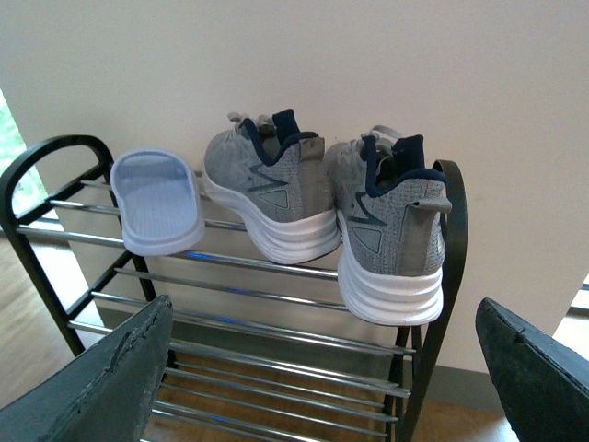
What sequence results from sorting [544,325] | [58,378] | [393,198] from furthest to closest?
[544,325], [393,198], [58,378]

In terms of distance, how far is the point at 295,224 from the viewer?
0.320 metres

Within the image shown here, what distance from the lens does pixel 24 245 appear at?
46.6 centimetres

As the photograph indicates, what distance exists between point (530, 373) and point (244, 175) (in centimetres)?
28.7

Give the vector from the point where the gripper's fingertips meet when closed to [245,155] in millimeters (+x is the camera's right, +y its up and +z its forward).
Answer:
(-53, 87, 236)

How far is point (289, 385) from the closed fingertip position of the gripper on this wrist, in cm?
79.5

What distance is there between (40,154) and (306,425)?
68.7 cm

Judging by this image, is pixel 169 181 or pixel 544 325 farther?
pixel 544 325

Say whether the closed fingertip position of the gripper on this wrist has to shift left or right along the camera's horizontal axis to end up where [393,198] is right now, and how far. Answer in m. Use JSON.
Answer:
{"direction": "right", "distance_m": 0.060}

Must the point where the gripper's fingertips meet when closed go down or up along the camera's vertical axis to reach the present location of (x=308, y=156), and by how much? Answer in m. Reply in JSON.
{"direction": "up", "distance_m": 0.079}

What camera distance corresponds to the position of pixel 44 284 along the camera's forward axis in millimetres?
509

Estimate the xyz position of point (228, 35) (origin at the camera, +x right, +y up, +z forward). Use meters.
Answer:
(-0.089, 0.254, 0.487)

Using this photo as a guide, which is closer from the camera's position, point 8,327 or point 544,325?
point 544,325

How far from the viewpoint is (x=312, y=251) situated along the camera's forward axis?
0.332 metres

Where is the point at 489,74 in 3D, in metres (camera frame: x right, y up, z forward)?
(0.242, 0.188, 0.452)

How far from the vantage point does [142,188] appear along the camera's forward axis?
466mm

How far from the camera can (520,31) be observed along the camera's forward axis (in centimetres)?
42.1

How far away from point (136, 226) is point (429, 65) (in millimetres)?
412

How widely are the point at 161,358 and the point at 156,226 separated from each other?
363mm

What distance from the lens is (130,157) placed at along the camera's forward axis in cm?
45.3

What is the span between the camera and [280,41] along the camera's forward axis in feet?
1.574

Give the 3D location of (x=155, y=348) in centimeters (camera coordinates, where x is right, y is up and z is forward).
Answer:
(-3.3, -2.9, 8.6)

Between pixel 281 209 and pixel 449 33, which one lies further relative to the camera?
pixel 449 33

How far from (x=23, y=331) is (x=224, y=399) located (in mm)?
596

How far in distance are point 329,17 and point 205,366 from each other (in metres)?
0.770

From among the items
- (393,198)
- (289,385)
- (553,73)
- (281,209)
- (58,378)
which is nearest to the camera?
(58,378)

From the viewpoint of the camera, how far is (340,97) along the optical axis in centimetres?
50.3
